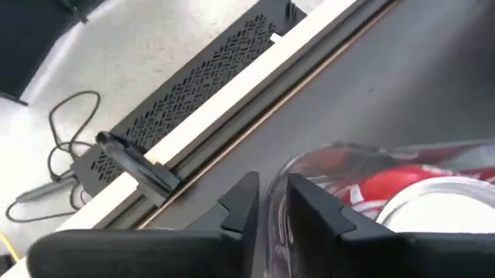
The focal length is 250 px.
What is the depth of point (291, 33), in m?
0.225
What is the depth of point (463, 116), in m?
0.204
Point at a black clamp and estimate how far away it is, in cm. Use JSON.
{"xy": [158, 181], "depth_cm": 18.6}
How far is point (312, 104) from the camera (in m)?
0.219
